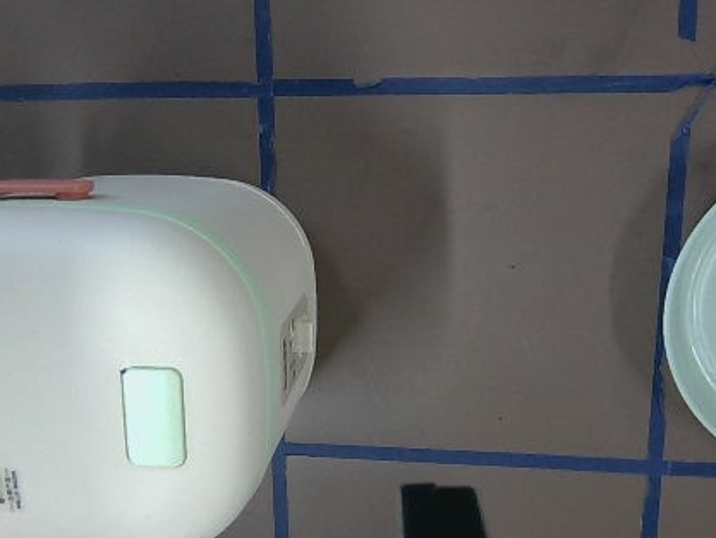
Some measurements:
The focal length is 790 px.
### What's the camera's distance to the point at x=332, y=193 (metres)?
0.496 metres.

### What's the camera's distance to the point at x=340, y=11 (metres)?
0.467 metres.

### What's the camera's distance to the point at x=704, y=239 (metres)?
0.450 metres.

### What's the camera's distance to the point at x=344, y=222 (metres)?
0.499 metres.

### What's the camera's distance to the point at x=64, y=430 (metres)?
0.348 metres.

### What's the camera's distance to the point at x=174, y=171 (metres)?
0.509 metres.

